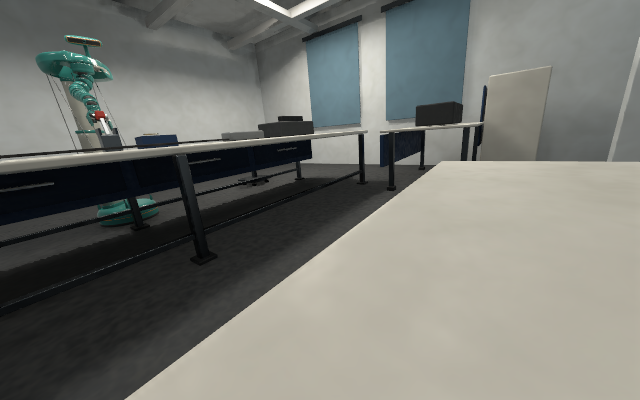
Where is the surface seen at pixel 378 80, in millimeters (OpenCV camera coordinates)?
(1242, -2536, 4935)

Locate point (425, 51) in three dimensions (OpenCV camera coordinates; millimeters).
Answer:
(1929, -2715, 4251)

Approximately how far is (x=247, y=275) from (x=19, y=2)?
18.305 feet

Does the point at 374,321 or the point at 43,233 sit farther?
the point at 43,233

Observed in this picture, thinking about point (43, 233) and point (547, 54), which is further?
point (547, 54)

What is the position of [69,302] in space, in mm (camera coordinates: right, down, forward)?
(-1426, 583, 1323)

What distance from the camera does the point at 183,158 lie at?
1.47m

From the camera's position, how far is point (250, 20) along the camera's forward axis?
17.469 ft

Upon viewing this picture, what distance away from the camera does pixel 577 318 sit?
110mm

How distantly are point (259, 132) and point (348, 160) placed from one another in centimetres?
332.3

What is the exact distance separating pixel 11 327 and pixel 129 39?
5394mm

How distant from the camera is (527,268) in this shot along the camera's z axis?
0.489 ft

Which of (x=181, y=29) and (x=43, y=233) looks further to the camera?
(x=181, y=29)

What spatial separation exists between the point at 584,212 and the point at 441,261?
183mm

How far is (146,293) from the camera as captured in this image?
1348 mm

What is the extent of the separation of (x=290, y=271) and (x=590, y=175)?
1338 millimetres

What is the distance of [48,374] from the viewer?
0.90m

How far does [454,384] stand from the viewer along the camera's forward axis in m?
0.09

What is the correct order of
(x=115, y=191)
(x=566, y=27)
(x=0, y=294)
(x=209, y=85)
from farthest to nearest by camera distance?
(x=209, y=85) > (x=566, y=27) > (x=115, y=191) > (x=0, y=294)

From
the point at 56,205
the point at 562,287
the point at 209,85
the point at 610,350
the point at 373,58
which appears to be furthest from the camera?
the point at 209,85

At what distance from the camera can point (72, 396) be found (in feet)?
2.66

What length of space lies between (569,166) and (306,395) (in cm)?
58.1

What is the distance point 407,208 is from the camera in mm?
275
